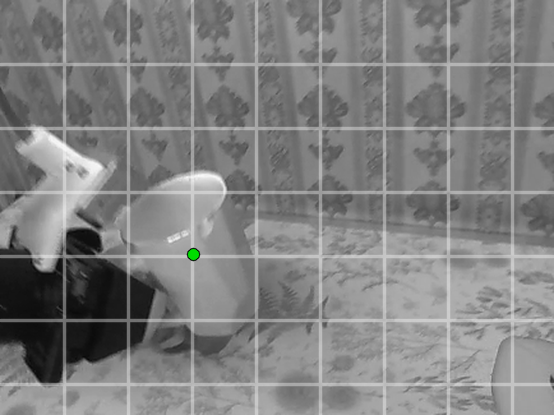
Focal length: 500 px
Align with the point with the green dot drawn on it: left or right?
left
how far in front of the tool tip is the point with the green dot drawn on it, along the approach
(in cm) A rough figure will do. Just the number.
21
